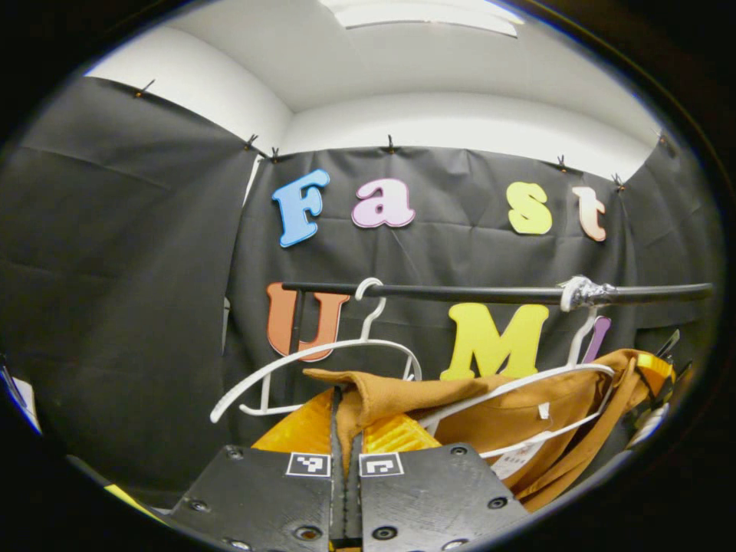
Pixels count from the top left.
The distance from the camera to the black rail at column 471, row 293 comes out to 21.5 centimetres.
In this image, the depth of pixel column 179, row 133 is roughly 53.4 centimetres.
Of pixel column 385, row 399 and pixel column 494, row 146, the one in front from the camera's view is pixel column 385, row 399.
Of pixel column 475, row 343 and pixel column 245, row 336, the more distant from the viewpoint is pixel column 245, row 336.
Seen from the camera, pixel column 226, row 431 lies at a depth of 65.7 centimetres.
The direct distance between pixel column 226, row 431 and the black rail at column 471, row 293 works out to 102.1 centimetres.
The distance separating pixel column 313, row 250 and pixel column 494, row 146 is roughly 124.7 centimetres.
